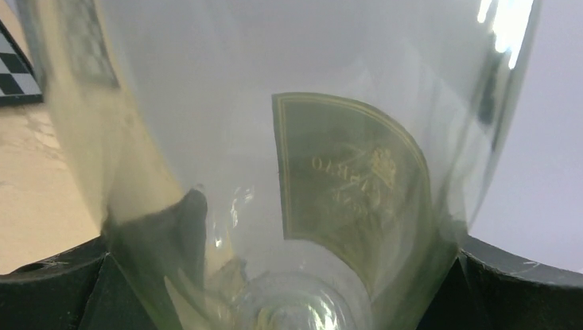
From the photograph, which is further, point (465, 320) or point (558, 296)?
point (465, 320)

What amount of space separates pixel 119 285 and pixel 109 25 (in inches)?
11.97

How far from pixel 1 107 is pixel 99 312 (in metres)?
0.573

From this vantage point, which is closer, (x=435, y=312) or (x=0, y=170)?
(x=435, y=312)

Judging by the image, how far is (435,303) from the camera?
0.310 ft

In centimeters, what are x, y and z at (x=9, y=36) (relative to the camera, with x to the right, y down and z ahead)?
(-45.2, -20.5, 54.2)

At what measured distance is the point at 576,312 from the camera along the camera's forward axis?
1.94 inches

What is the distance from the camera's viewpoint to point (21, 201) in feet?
1.477

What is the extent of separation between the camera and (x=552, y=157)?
1.771 feet

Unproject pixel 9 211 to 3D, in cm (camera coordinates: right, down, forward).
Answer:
(-35.4, 5.9, 42.8)

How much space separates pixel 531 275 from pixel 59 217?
0.572 metres

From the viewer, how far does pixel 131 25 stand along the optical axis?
31.2 centimetres

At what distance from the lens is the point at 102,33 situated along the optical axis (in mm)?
311

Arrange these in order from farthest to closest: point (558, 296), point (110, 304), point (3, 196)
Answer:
point (3, 196)
point (110, 304)
point (558, 296)

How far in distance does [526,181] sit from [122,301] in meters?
0.638

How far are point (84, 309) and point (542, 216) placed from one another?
0.695 meters

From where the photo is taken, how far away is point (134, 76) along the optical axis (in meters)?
0.313

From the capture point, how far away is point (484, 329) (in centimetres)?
7.0

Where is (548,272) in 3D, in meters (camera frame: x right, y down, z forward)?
(0.054, 0.023, 0.072)

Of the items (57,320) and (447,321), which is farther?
(447,321)

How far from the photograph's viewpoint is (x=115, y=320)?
80 millimetres

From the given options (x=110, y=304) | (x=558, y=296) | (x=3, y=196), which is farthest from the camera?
(x=3, y=196)

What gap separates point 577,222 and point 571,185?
2.93 inches
